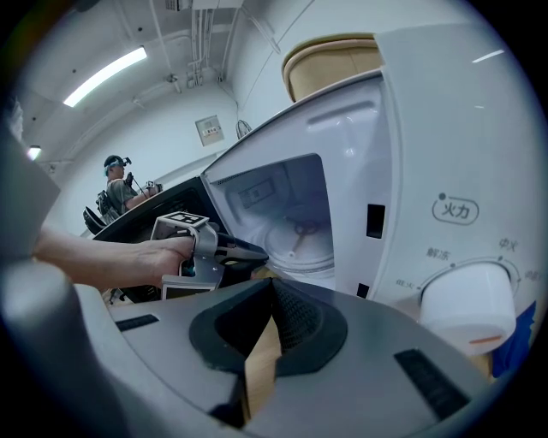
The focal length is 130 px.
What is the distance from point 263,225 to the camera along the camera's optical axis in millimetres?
368

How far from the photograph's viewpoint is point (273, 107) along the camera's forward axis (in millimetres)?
1320

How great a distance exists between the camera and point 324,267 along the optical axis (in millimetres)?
200

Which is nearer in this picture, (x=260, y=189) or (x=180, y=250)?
(x=180, y=250)

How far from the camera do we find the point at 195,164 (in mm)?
2299

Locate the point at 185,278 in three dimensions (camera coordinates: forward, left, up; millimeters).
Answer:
(106, 86, -64)

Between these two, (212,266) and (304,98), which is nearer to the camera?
(304,98)

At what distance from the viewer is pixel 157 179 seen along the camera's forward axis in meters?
2.011

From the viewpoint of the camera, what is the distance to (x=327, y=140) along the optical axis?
2.50 inches

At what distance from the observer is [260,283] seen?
9.4 centimetres

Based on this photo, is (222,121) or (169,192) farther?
(222,121)

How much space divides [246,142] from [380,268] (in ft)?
0.513

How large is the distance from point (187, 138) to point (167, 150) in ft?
1.507

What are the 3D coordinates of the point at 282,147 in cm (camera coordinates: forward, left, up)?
(8.8, -0.8, 4.8)

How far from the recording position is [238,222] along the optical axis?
0.345 meters

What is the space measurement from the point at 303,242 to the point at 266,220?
14.8 cm

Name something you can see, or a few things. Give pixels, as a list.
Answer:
- glass turntable plate (294, 244)
- white control knob (468, 306)
- person (116, 192)

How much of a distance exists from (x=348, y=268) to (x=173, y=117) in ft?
10.544
